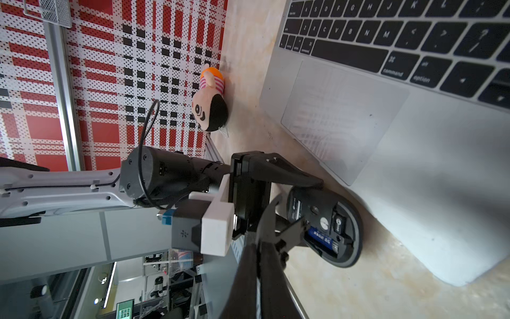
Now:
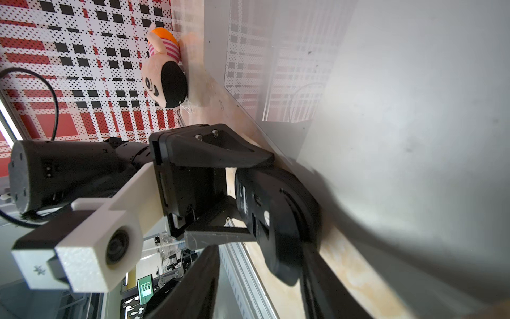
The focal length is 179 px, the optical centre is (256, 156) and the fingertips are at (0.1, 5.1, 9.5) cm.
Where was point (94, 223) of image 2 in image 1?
[216, 209]
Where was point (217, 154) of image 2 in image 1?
[285, 174]
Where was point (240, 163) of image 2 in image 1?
[300, 183]
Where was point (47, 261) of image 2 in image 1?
[192, 227]
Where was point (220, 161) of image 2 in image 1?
[287, 179]
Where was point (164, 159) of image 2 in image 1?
[243, 173]
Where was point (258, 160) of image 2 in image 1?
[314, 182]
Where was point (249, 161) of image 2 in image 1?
[307, 183]
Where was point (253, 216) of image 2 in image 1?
[305, 223]
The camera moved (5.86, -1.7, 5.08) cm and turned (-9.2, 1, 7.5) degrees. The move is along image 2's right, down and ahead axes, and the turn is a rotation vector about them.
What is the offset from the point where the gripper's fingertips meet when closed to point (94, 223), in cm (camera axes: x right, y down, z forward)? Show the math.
In image 1: (216, 209)
Lens distortion: small
Without the rotation = (216, 209) rotated by (9.2, -1, -7.5) degrees = (219, 184)
Shift in x = 219 − 94 = 125 px
Pixels from centre = 219 − 256 = -37 px
Depth = (focal length × move right − pixels from centre × move ahead) ÷ shift = (179 × 5.86 − (-37) × 5.08) ÷ 125 = (1048.94 − (-187.96)) ÷ 125 = 1236.9 ÷ 125 = 9.9 cm
Right of the camera ≈ -9.0 cm
Down from the camera ≈ 3.5 cm
Offset = (right, down, depth) − fingertips = (-9.0, 3.5, 9.9) − (0.1, 5.1, 9.5) = (-9.1, -1.6, 0.4) cm
Is that point where the fingertips would close? no
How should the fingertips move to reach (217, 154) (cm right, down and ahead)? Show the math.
In image 1: (285, 174)
Lens distortion: small
Without the rotation = (285, 174) rotated by (9.2, -1, -7.5) degrees = (282, 142)
Shift in x = 282 − 217 = 65 px
Pixels from centre = 282 − 256 = 26 px
Depth = (focal length × move right − pixels from centre × move ahead) ÷ shift = (179 × 5.86 − 26 × 5.08) ÷ 65 = (1048.94 − 132.08) ÷ 65 = 916.86 ÷ 65 = 14.1 cm
Right of the camera = (x − centre x) × depth ÷ focal length = (217 − 256) × 14.1 ÷ 179 = -3.1 cm
Down from the camera = (y − centre y) × depth ÷ focal length = (154 − 156) × 14.1 ÷ 179 = -0.2 cm
Offset = (right, down, depth) − fingertips = (-3.1, -0.2, 14.1) − (0.1, 5.1, 9.5) = (-3.2, -5.3, 4.6) cm
Is that point where the fingertips would close? no
